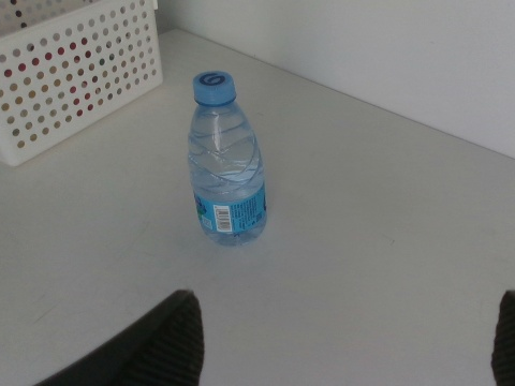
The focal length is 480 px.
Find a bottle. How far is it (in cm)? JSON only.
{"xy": [224, 156], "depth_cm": 40.5}
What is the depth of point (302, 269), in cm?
45.5
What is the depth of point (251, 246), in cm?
47.7
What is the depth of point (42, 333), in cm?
39.7
